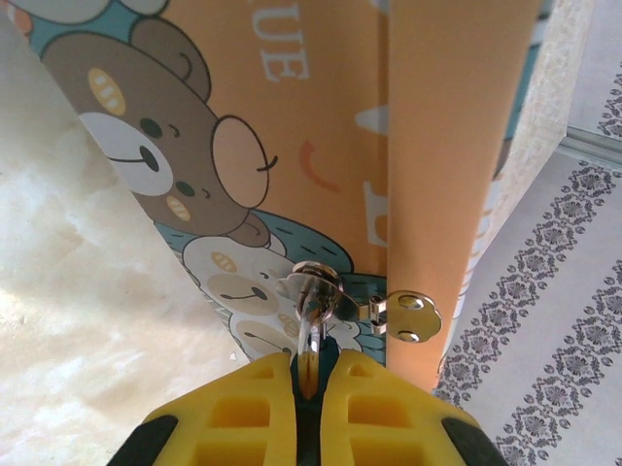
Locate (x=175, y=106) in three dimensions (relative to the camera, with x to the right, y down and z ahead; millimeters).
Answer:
(-22, -23, 66)

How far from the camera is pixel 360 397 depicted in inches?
2.82

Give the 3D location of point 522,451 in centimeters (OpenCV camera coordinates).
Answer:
(35.0, 34.7, 60.8)

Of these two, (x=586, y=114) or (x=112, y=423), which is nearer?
(x=112, y=423)

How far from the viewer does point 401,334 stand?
9.6 cm

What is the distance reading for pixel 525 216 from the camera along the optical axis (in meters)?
0.72

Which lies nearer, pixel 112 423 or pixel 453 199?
pixel 453 199

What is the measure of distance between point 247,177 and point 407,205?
3.1 cm

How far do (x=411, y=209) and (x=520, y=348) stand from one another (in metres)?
0.72

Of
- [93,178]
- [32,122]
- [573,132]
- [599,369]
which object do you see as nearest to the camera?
[32,122]

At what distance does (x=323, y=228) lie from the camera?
0.257 feet

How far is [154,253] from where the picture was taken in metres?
0.17

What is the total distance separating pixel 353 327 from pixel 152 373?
151mm

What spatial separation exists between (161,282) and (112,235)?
38mm

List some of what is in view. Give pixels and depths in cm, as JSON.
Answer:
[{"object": "cartoon-printed box", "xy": [292, 116], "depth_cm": 6.0}, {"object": "metal hasp", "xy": [404, 316], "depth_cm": 8.9}]

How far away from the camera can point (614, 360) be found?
59.4 cm

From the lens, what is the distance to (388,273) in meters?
0.08

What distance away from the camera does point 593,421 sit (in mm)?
583
